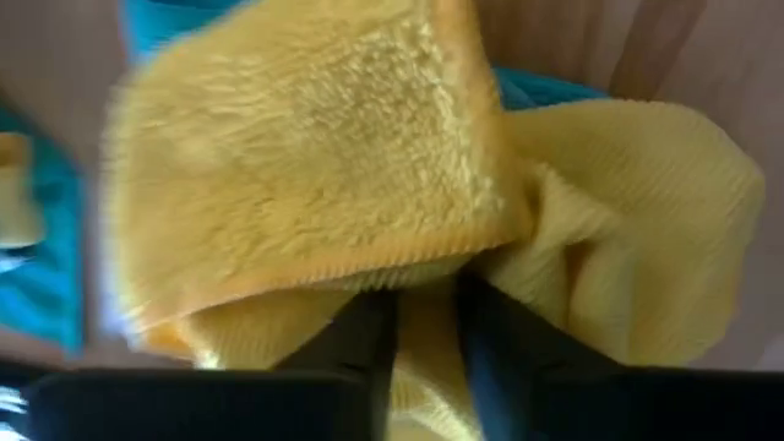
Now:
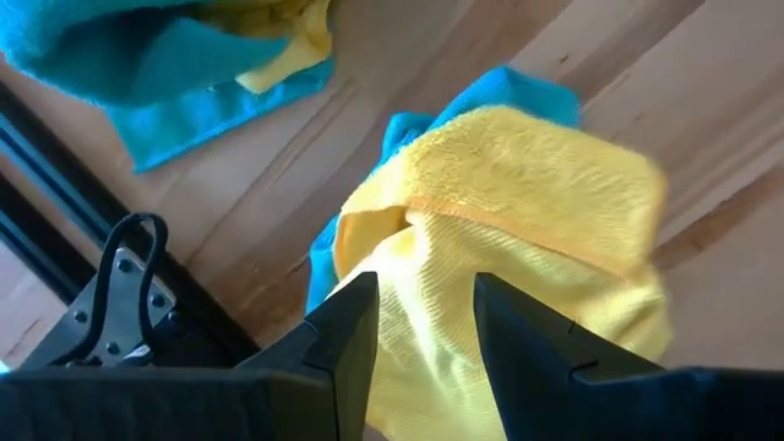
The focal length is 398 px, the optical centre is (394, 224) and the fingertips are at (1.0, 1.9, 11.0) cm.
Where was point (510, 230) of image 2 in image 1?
[275, 285]
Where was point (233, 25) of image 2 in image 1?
out of view
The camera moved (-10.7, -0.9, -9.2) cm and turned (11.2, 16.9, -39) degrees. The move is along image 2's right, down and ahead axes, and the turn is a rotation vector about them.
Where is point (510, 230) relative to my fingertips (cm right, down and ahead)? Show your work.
In image 1: (275, 285)
Lens distortion: small
Corrected for the turn = (275, 285) rotated by (-11.2, -16.9, 39) degrees = (89, 227)
Shift in x = 89 - 510 = -421 px
Pixels from centre = 89 - 394 = -305 px
Depth = (focal length * move right - pixels from centre * move ahead) / shift = (398 * (-10.7) - (-305) * (-9.2)) / (-421) = (-4258.6 - 2806) / (-421) = -7064.6 / (-421) = 16.8 cm
Right of the camera = (x - centre x) * depth / focal length = (510 - 394) * 16.8 / 398 = 4.9 cm
Down from the camera = (y - centre y) * depth / focal length = (230 - 224) * 16.8 / 398 = 0.3 cm
Offset = (right, down, depth) - fingertips = (4.9, 0.3, 16.8) - (1.0, 1.9, 11.0) = (3.9, -1.6, 5.8) cm
Would closing now pinch that exact spot? no
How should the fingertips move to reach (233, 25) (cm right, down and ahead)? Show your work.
In image 1: out of view, so can't triangulate
Estimated depth: about 18.7 cm
Right of the camera: about -7.7 cm
Down from the camera: about -9.5 cm
Offset = (right, down, depth) - fingertips = (-7.7, -9.5, 18.7) - (1.0, 1.9, 11.0) = (-8.7, -11.4, 7.7) cm
Would closing now pinch that exact spot? no
